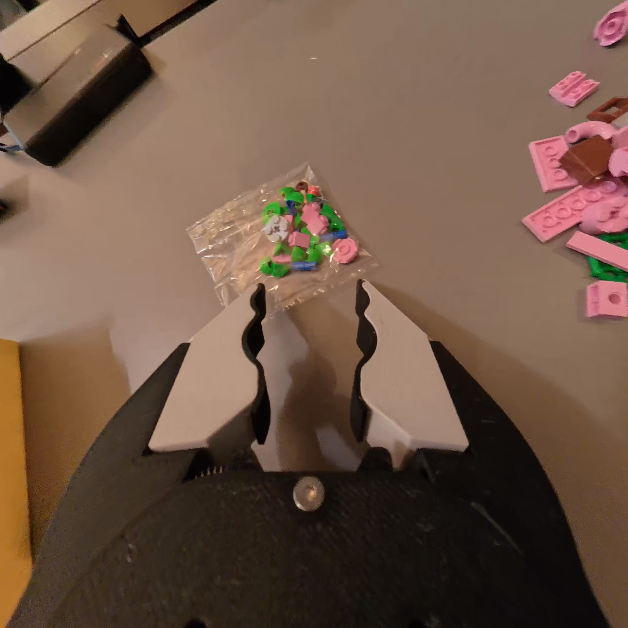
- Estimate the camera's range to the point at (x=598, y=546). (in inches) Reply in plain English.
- Looking through the camera, the point at (x=598, y=546) is about 4.2 in away.
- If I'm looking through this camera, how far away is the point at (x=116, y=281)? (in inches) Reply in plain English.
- The range from the camera to the point at (x=116, y=281) is 7.5 in.
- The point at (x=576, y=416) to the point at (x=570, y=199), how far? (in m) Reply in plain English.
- Taking depth into account, the point at (x=576, y=416) and the point at (x=570, y=199) are 0.108 m apart.
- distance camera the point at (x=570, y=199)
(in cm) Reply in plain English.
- The distance between the lens and the point at (x=570, y=199) is 13.7 cm.
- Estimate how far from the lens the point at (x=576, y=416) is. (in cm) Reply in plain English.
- Relative to the camera, the point at (x=576, y=416) sits at a depth of 11.8 cm.
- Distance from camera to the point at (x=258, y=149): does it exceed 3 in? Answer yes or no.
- yes
